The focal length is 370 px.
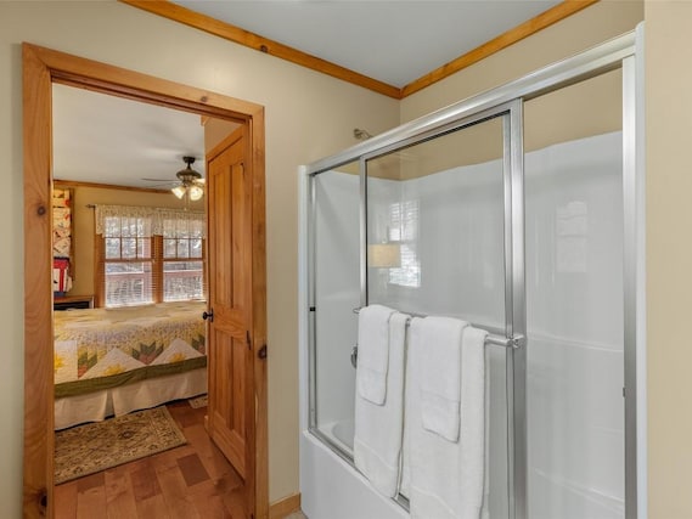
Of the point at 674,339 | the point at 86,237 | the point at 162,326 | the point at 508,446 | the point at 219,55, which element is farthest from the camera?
the point at 86,237

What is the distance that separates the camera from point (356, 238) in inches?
75.4

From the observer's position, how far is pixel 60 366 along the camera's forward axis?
9.44 feet

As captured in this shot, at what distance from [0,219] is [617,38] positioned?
192 cm

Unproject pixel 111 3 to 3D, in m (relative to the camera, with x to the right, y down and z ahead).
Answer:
(-0.96, -1.05, 1.50)

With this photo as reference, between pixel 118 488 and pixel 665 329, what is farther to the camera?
pixel 118 488

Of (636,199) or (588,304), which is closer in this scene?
(636,199)

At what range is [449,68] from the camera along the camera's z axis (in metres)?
2.15

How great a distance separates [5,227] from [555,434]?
2290 mm

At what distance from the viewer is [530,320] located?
5.15 ft

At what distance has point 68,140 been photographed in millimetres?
3518

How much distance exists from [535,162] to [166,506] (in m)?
2.62

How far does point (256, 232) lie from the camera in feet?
6.11

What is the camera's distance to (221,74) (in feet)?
5.80

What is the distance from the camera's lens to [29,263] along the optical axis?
1321 millimetres

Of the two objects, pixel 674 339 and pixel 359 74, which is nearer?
pixel 674 339

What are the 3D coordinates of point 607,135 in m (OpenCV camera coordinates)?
(1.04, -0.49, 1.44)

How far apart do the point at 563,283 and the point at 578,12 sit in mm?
1202

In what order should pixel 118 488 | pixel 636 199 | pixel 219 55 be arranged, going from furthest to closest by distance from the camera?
pixel 118 488
pixel 219 55
pixel 636 199

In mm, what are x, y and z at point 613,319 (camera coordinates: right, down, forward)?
(1070, 238, 1447)

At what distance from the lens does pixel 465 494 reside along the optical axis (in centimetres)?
110

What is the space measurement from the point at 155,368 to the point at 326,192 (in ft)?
8.03

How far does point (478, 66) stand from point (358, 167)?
0.96m
